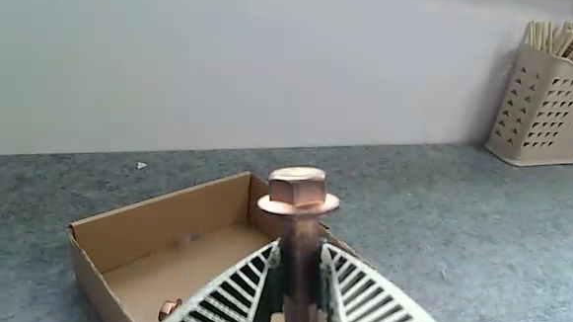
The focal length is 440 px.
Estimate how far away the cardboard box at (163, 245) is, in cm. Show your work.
True size ≈ 16.3 cm
Endpoints: (87, 295), (263, 181)
Size in the image = √((263 − 87)² + (295 − 181)²) = 210 px
Distance from the camera = focal length × true size / size in the image = 440 × 16.3 / 210 = 34.2 cm
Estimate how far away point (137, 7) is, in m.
0.413
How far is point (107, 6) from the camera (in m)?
0.403
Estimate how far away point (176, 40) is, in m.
0.441
